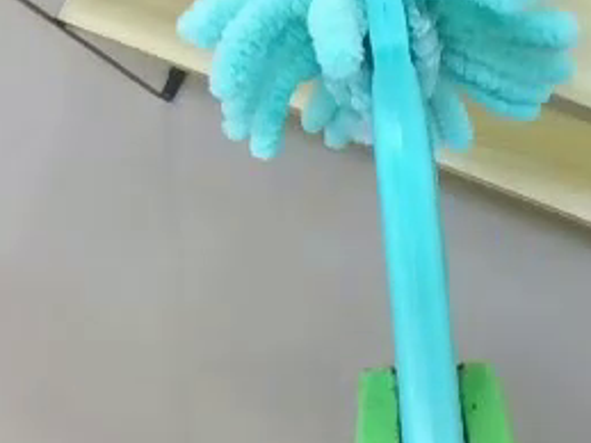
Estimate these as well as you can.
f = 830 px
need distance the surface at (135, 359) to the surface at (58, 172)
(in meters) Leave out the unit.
0.157
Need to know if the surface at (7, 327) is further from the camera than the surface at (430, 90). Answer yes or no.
yes
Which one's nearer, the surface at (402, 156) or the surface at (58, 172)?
surface at (402, 156)
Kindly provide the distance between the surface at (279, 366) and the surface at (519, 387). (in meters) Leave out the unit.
0.161
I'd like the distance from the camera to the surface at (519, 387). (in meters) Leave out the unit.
0.511
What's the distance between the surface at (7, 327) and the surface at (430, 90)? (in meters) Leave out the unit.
0.537
